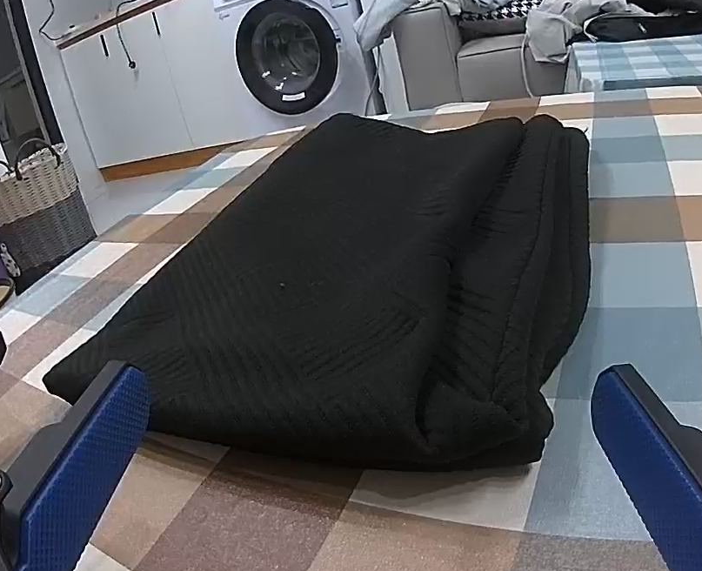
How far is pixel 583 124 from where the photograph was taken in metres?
0.485

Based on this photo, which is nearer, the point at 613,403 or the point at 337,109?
the point at 613,403

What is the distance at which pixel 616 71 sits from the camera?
0.984 metres

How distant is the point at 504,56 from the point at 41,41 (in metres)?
2.880

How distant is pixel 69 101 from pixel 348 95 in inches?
81.57

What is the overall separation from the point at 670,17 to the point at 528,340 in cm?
165.5

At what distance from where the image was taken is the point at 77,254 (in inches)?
18.17

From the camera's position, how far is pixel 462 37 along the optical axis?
1765mm

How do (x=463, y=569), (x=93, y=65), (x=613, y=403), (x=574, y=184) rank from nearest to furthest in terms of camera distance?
1. (x=613, y=403)
2. (x=463, y=569)
3. (x=574, y=184)
4. (x=93, y=65)

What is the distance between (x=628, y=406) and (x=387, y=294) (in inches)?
5.80

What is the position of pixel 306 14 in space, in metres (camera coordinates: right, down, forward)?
(-0.187, -1.095, 1.957)

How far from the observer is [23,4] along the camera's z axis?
8.417 ft

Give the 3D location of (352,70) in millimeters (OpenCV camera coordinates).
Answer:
(5, -897, 2095)

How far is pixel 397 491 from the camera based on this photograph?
0.183m

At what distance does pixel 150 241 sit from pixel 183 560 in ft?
1.076

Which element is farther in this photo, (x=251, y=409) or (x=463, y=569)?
(x=251, y=409)

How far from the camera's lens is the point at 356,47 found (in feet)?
6.654

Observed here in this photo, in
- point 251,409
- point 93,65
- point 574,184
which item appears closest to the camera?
point 251,409

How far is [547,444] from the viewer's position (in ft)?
0.605

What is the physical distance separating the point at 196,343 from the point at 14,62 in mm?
3584

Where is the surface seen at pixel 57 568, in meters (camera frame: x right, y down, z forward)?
(-0.046, 0.046, 0.066)

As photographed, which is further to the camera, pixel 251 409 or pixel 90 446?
pixel 251 409

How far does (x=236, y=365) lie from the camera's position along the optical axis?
215mm
